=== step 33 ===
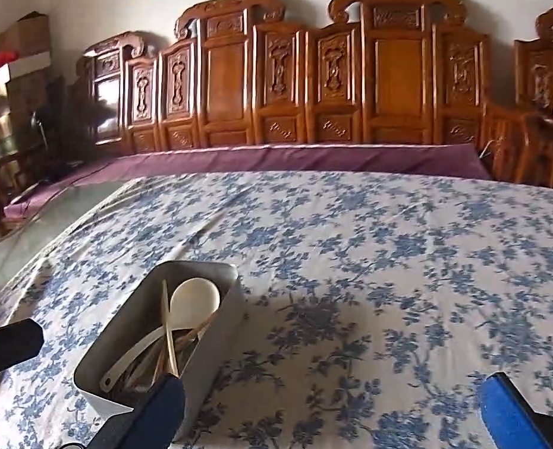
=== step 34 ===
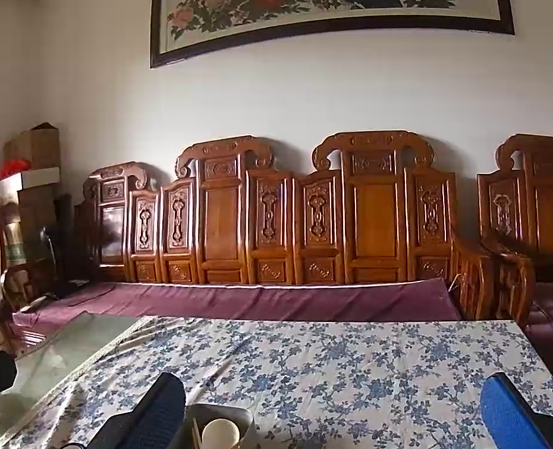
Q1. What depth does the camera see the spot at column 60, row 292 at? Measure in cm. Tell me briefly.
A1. 179.1 cm, roughly.

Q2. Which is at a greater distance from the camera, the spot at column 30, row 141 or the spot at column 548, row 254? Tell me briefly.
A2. The spot at column 30, row 141, I'd say.

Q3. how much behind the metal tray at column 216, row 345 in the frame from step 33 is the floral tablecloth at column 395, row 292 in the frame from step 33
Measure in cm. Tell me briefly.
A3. Just about 7.1 cm.

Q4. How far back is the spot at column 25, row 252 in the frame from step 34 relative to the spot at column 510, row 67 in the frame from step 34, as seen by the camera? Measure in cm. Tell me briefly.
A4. The gap is 45.8 cm.

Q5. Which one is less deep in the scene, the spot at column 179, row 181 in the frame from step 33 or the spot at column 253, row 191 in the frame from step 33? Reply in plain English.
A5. The spot at column 253, row 191 in the frame from step 33, I think.

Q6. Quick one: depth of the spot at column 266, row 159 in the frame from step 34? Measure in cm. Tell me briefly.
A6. Around 168.2 cm.

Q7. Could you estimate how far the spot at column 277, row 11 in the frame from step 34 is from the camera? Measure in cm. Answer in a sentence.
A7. The camera is 157.8 cm from the spot at column 277, row 11 in the frame from step 34.

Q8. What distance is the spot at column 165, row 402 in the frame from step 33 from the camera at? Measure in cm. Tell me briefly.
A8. 10.0 cm or so.

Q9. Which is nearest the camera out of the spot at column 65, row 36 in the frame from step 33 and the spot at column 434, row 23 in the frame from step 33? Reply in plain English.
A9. Should be the spot at column 434, row 23 in the frame from step 33.

